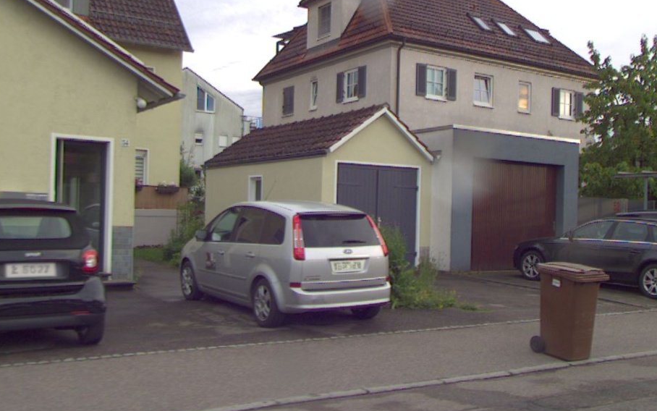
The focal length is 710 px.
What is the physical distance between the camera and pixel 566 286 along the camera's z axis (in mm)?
8282

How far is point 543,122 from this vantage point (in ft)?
98.7

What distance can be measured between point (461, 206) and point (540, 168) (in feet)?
10.3

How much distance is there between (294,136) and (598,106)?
13406 mm

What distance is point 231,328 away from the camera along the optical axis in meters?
8.74

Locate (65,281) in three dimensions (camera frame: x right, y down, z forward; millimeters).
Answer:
(-2844, 793, 7611)

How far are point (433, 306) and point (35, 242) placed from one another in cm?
594

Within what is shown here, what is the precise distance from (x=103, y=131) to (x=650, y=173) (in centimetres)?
1891

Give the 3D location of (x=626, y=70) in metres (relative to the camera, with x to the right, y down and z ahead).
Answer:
(10.28, -4.48, 25.02)

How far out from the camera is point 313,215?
900 centimetres

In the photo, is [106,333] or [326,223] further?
[326,223]

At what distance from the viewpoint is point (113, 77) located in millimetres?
12706

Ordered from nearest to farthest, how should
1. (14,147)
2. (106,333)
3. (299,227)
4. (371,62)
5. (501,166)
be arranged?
(106,333), (299,227), (14,147), (501,166), (371,62)

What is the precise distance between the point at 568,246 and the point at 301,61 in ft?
58.3

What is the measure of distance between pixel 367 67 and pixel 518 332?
60.3 ft

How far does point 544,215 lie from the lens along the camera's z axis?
18.6 metres

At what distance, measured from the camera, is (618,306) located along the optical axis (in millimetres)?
11706

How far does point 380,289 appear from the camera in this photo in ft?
30.4

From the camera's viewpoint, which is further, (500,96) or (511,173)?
(500,96)

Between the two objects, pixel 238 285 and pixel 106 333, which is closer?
pixel 106 333

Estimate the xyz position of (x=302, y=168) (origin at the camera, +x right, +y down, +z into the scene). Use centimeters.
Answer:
(-57, -79, 1569)

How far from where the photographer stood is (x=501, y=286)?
44.5 feet

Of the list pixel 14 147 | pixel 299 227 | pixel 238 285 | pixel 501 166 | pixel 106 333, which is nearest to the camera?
pixel 106 333
